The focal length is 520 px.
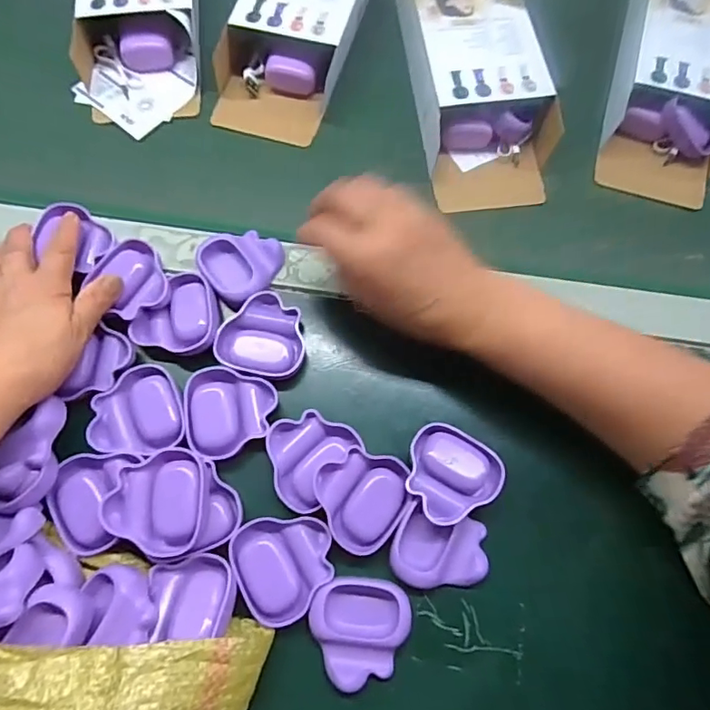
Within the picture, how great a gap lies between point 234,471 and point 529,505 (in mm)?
205

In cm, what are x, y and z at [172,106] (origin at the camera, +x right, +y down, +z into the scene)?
(-16.0, -22.0, 46.3)

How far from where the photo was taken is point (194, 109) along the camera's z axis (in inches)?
18.36

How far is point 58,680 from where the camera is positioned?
253 millimetres

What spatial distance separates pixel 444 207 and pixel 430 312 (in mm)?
148

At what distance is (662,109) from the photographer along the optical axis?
1.375 feet

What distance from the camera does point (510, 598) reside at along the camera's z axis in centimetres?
33.7

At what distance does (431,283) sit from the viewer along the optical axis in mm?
319

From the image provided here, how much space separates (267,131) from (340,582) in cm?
37.5

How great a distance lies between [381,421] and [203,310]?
15.1cm

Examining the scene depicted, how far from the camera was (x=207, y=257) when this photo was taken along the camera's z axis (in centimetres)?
40.1

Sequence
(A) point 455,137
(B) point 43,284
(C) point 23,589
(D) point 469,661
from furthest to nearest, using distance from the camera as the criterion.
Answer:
(A) point 455,137
(B) point 43,284
(D) point 469,661
(C) point 23,589

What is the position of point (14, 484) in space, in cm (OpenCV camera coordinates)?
(-20.7, 7.9, 32.4)

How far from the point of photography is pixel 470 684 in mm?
318

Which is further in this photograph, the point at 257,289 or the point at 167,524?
the point at 257,289

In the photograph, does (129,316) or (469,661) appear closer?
(469,661)

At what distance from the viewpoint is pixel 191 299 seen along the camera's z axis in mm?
383

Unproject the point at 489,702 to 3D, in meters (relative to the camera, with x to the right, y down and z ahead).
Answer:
(0.081, 0.210, 0.314)

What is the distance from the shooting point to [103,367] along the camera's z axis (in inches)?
14.72

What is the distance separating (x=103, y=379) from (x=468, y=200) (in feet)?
1.037

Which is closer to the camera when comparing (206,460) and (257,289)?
(206,460)

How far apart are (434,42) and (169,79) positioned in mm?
237

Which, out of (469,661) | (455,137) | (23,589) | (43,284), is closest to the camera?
(23,589)
